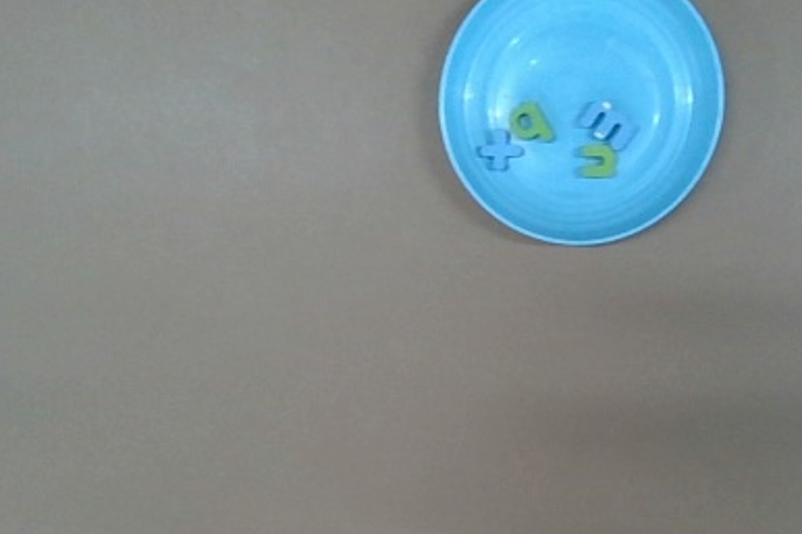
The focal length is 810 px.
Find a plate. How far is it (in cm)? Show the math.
Location: (620, 25)
Opposite edges: (439, 99), (724, 99)
Size in pixels = 724 − 439 = 285 px
Real size ≈ 20.1 cm
Depth = focal length × real size ÷ size in pixels = 810 × 20.1 ÷ 285 = 57.1 cm
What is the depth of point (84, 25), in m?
0.594
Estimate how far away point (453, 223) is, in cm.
61.0
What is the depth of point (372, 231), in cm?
61.3
